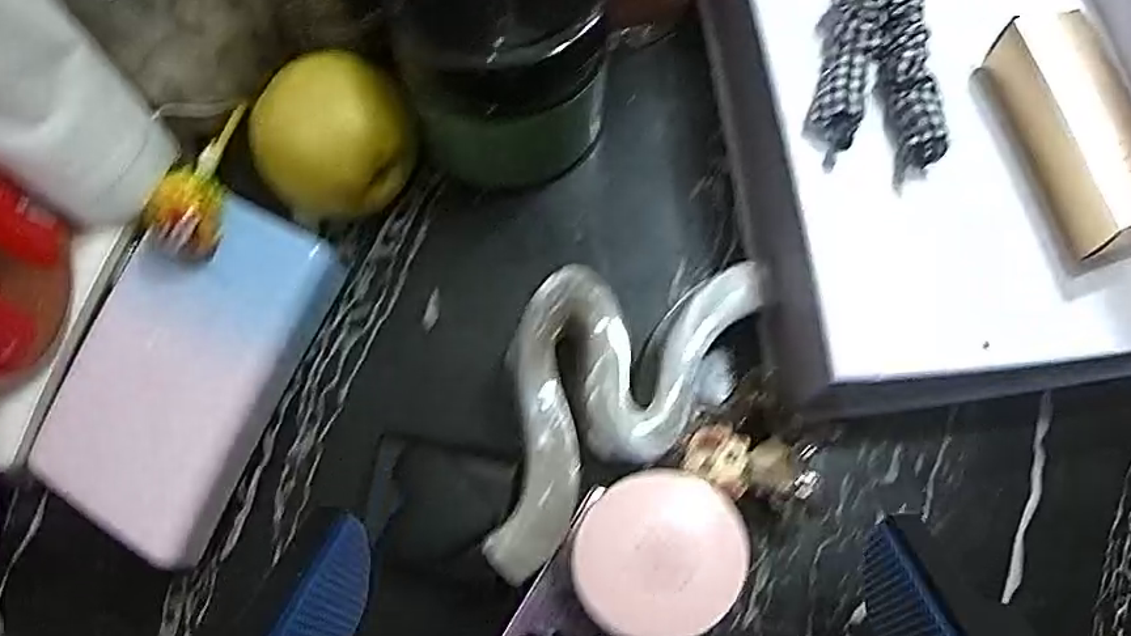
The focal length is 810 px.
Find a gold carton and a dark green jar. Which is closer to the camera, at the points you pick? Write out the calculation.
Gold carton: at (1085, 140), depth: about 27.1 cm
Dark green jar: at (509, 60), depth: about 21.9 cm
Depths: 21.9 < 27.1
Answer: dark green jar
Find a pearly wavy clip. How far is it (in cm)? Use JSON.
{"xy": [539, 388], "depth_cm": 23.1}
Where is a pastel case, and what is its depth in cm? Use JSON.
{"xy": [193, 389], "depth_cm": 22.8}
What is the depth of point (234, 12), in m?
0.251
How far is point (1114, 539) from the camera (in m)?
0.261
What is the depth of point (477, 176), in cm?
27.7
